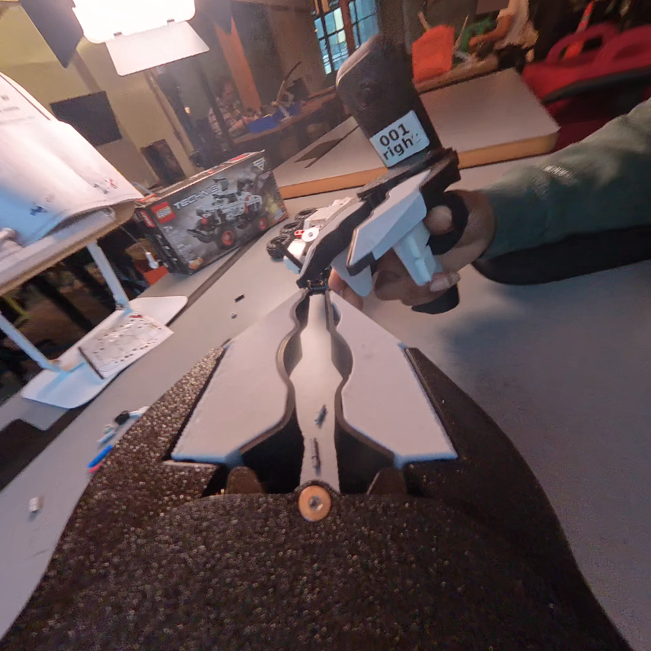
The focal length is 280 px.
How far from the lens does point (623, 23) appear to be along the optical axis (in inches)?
118.07

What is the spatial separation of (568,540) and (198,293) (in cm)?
52.5

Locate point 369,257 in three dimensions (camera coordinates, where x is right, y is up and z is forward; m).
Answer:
(0.022, 0.034, 0.142)

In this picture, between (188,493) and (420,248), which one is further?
(420,248)

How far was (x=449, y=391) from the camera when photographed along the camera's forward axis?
0.266 feet

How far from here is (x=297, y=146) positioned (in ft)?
11.493

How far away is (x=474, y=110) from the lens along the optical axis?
81.9 centimetres

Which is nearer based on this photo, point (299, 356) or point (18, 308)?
point (299, 356)

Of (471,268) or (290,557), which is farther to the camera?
(471,268)

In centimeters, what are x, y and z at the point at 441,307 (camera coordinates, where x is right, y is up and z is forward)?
(10.6, 1.6, 26.3)

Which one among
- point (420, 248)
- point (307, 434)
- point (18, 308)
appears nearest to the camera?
point (420, 248)

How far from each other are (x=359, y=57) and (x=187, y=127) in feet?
2.090

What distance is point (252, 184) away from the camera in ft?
1.911

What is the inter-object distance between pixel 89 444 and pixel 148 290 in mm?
354

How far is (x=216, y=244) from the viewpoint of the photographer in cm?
57.8

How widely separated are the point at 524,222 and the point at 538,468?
0.696 ft

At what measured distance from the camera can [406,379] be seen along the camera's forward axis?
8.5 cm

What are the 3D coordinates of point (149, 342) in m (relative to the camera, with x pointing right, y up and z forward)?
(-0.258, -0.024, 0.412)

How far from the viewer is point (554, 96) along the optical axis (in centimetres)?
69.1

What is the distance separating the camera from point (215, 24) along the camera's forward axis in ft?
1.812

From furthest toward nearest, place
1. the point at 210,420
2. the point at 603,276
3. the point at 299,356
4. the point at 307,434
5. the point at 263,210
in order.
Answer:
the point at 263,210
the point at 603,276
the point at 307,434
the point at 299,356
the point at 210,420

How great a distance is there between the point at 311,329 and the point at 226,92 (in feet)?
14.128

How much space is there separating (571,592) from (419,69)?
10.985 feet
